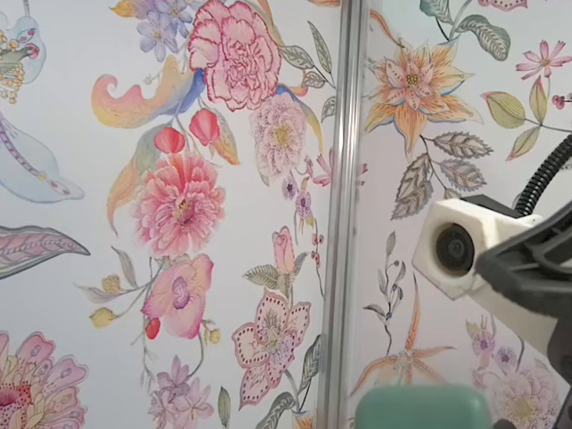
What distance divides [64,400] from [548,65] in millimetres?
724

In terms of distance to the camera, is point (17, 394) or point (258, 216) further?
point (258, 216)

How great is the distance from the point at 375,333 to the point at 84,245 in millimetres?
470

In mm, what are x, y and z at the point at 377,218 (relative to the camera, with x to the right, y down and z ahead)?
(163, 6, 882)

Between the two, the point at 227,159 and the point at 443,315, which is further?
the point at 443,315

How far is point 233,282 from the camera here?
746 mm

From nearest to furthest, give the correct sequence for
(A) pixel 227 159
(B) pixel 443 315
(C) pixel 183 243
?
(C) pixel 183 243 → (A) pixel 227 159 → (B) pixel 443 315

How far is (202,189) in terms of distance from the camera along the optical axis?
2.312 feet

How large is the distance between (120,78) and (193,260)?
0.710 feet

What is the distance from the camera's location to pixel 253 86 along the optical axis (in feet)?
2.527

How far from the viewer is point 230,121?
2.428 feet

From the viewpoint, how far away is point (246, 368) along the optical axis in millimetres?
765

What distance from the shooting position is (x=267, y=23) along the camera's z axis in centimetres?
79.4

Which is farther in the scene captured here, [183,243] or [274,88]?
[274,88]

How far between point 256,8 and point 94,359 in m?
0.479

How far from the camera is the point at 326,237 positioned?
2.989 feet

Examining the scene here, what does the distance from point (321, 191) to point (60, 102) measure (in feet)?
1.424

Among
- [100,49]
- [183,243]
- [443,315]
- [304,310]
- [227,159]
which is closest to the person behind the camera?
[100,49]

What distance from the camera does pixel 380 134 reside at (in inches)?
35.12

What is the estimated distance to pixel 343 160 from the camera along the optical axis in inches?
36.04

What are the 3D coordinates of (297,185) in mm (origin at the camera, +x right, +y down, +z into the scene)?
(26, -46, 851)

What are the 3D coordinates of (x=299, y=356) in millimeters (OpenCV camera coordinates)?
(31, 213, 858)

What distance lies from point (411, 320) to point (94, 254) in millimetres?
471
